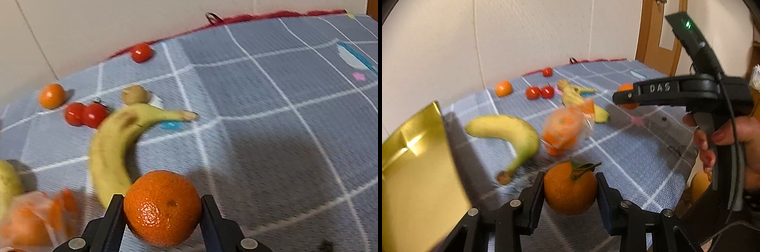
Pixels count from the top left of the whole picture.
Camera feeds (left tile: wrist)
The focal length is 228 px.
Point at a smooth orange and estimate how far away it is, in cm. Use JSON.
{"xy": [163, 210], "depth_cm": 10.0}
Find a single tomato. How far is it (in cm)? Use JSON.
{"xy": [141, 52], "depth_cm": 31.2}
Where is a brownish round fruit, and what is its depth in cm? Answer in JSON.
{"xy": [135, 95], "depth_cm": 23.9}
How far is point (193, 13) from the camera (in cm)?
35.0
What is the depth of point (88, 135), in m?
0.244
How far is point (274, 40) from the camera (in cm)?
29.1
